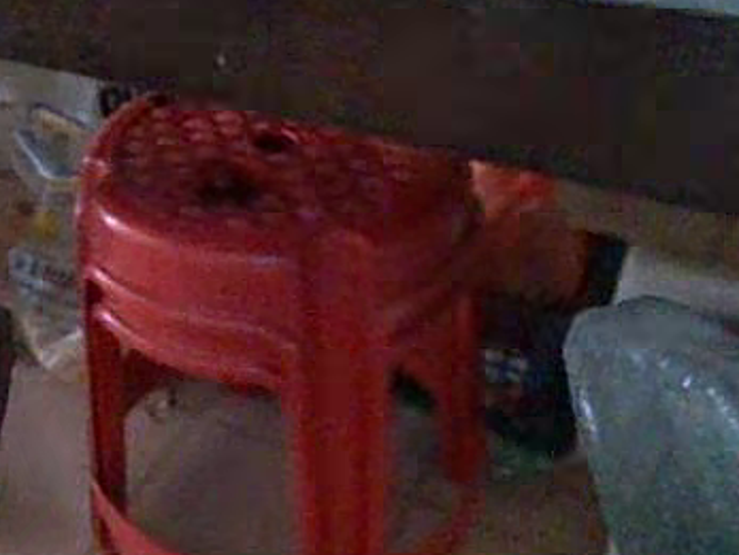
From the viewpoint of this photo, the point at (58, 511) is 92.5 centimetres away.
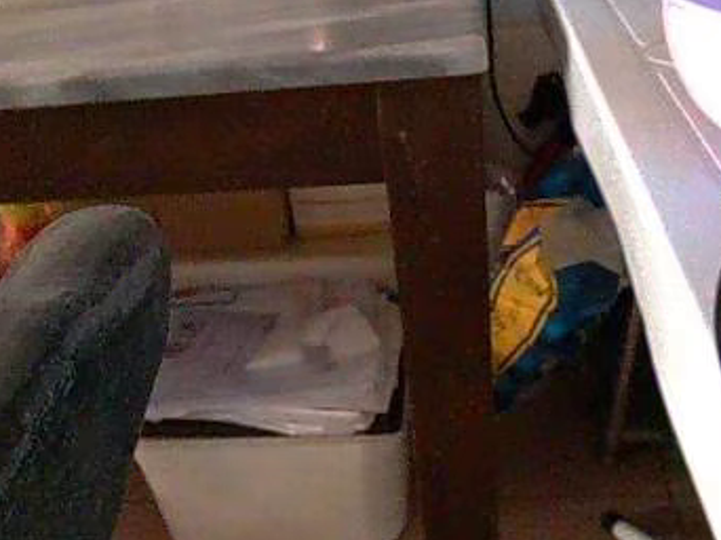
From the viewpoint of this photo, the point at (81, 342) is 7.5 centimetres away.
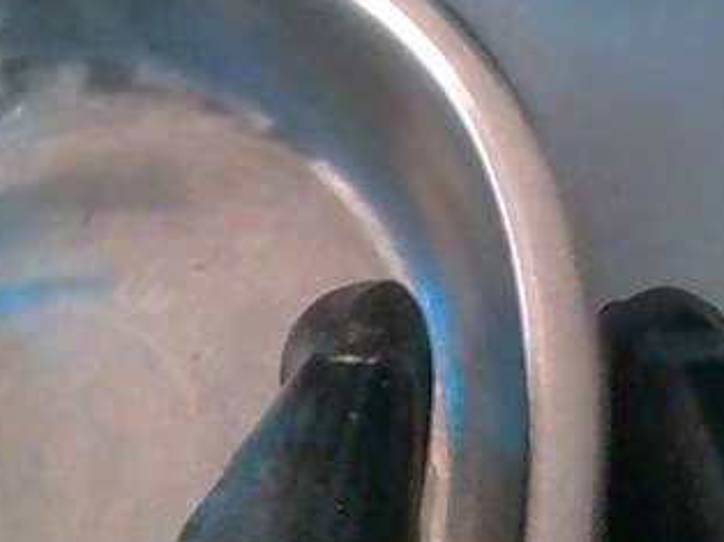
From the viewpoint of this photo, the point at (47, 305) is 14.9 centimetres away.
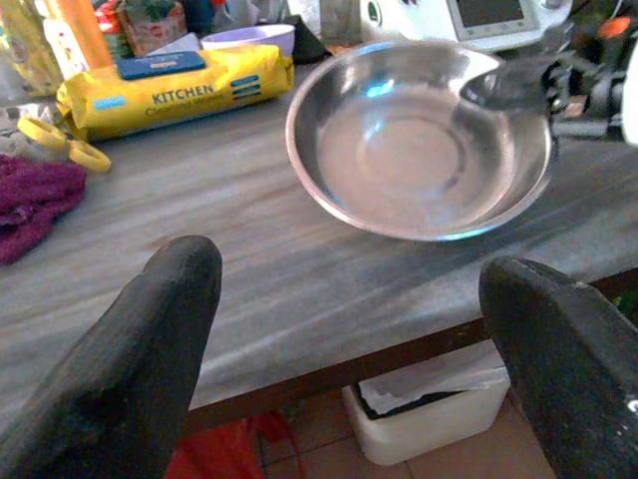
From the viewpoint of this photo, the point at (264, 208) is 28.2 centimetres away.
